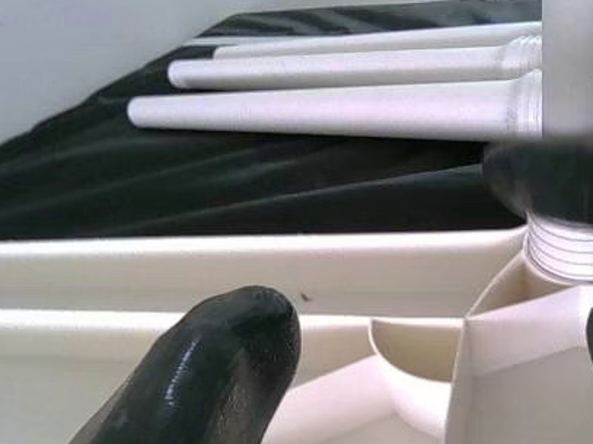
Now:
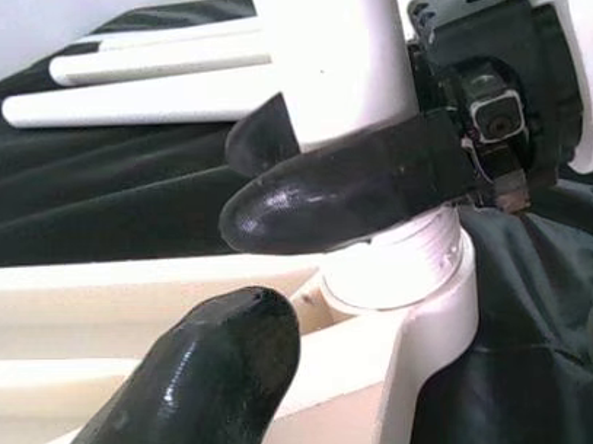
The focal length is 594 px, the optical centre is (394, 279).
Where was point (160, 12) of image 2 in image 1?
[265, 19]
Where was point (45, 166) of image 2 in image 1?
[172, 169]
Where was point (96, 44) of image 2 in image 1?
[211, 48]
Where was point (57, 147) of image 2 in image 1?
[180, 150]
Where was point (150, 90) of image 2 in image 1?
[270, 101]
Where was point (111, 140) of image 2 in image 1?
[231, 147]
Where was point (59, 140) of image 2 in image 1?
[180, 143]
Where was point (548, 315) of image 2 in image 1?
out of view
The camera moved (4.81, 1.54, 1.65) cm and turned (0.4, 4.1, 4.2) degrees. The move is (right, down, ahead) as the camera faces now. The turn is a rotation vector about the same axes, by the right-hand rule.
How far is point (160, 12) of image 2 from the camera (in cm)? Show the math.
Same point in image 1: (265, 19)
Lens distortion: small
Corrected for the turn = (265, 19) rotated by (-0.4, -4.1, -4.2) degrees = (201, 31)
Parallax in x = 201 − 160 = 41 px
Pixels from centre = 201 − 394 = -193 px
Depth = (focal length × move right − pixels from centre × move ahead) / parallax = (594 × 4.81 − (-193) × 1.65) / 41 = (2857.14 − (-318.45)) / 41 = 3175.59 / 41 = 77.5 cm
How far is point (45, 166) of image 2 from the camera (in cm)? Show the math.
Same point in image 1: (172, 169)
Lens distortion: small
Corrected for the turn = (172, 169) rotated by (-0.4, -4.1, -4.2) degrees = (115, 189)
Parallax in x = 115 − 45 = 70 px
Pixels from centre = 115 − 394 = -279 px
Depth = (focal length × move right − pixels from centre × move ahead) / parallax = (594 × 4.81 − (-279) × 1.65) / 70 = (2857.14 − (-460.35)) / 70 = 3317.49 / 70 = 47.4 cm
